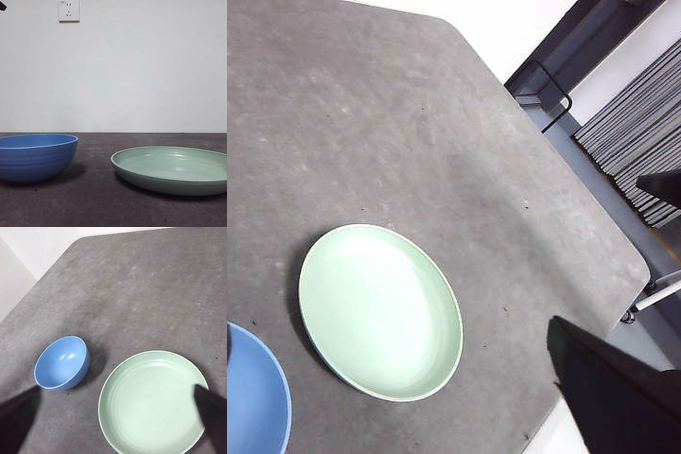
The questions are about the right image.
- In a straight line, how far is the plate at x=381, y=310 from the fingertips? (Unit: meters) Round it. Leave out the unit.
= 0.35
